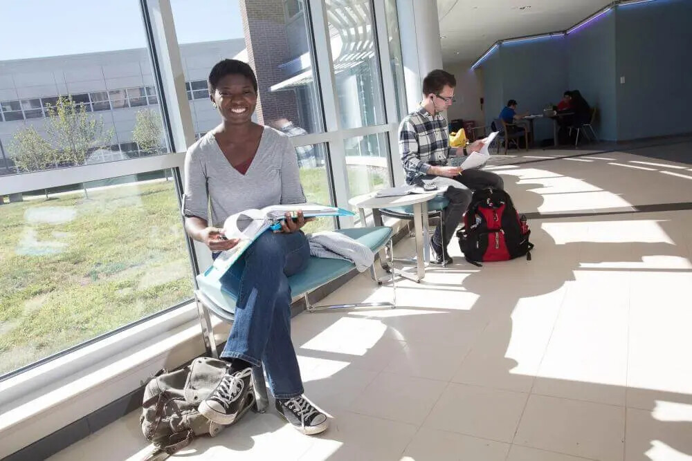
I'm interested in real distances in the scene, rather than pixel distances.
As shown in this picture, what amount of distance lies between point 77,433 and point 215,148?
1230 millimetres

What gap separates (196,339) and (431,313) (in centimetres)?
125

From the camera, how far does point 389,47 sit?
4.72 metres

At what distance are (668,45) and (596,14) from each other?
5.30 ft

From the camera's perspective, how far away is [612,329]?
2.22m

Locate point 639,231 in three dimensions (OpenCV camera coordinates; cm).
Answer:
(228, 1, 373)

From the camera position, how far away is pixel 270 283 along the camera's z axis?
1.72 meters

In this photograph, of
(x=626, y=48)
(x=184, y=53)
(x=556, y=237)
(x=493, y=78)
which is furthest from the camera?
(x=493, y=78)

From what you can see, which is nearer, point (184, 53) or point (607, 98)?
point (184, 53)

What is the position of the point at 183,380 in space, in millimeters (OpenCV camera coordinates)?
(-657, 608, 1946)

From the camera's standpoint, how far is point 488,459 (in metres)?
1.47

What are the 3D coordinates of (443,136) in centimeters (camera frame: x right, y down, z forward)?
(71, -69, 350)

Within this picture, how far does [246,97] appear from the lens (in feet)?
6.61

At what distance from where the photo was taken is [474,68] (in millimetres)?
17859

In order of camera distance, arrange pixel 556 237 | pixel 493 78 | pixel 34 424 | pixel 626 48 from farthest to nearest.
pixel 493 78 > pixel 626 48 > pixel 556 237 > pixel 34 424

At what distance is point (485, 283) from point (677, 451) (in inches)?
65.3

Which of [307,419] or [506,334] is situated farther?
[506,334]

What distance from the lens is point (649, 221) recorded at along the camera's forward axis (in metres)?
3.96

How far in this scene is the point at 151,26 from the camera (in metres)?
2.31

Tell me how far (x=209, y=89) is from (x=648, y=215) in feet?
12.6

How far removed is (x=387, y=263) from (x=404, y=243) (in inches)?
35.4

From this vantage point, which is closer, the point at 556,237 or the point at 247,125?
the point at 247,125

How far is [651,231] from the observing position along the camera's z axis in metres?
3.69
